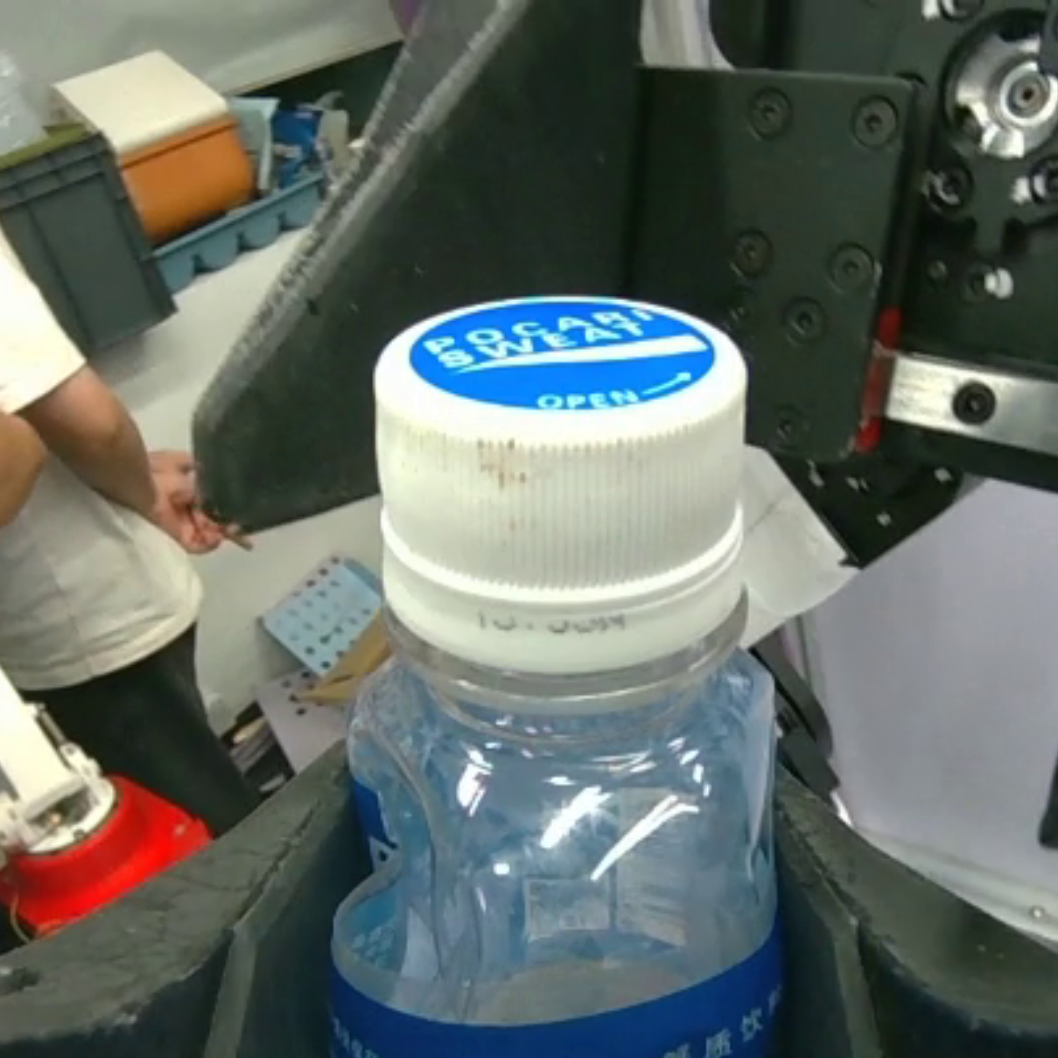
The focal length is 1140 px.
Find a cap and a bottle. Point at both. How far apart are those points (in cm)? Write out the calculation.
Cap: pixel (563, 437), depth ≈ 7.9 cm
Bottle: pixel (552, 1051), depth ≈ 9.2 cm
Gap in the image plane ≈ 4.8 cm
Depth gap = 9.2 - 7.9 = 1.3 cm
Distance = √(gap in the image plane² + depth gap²) = √(4.8² + 1.3²) = 5.0 cm
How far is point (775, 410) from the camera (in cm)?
16.1
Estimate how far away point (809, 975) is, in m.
0.098
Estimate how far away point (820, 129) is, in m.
0.146
